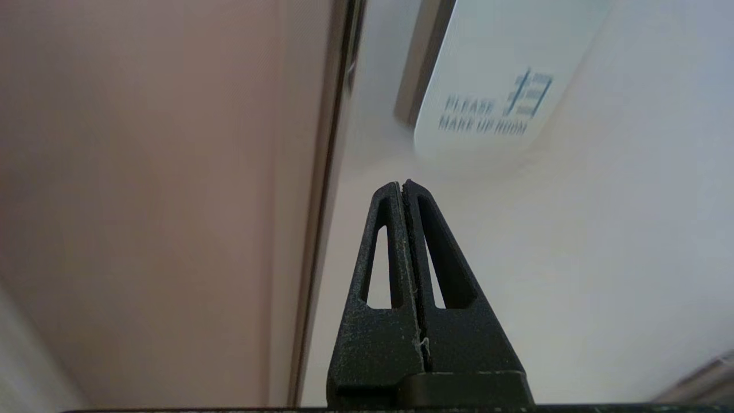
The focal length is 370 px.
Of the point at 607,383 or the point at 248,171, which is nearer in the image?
the point at 248,171

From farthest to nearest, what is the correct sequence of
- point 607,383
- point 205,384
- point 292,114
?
point 607,383
point 205,384
point 292,114

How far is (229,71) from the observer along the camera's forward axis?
0.281 meters

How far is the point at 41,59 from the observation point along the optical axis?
257mm

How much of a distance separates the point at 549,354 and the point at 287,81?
2.015ft

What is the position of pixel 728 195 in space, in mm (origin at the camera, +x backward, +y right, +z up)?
(-413, 405, 17)

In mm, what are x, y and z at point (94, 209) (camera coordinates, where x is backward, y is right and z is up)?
(-345, -255, 1)

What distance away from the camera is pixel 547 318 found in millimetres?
547

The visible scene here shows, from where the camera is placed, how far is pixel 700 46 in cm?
28.6

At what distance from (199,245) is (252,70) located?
0.205 m

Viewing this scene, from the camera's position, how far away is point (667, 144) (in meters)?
0.350

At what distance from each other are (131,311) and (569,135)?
51.9 cm

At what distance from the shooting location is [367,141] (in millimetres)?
303

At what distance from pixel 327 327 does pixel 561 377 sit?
528 mm

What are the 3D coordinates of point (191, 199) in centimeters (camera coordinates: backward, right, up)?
(-35.5, -16.7, 1.1)

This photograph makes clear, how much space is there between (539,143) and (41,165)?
1.394 feet

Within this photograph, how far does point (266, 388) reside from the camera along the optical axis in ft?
2.053

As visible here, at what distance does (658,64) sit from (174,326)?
22.98 inches

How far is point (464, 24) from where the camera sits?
0.603ft

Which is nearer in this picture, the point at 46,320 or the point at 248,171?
the point at 248,171

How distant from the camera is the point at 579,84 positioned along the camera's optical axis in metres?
0.293

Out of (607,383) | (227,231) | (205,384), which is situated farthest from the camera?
(607,383)

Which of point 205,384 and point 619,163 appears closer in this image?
point 619,163
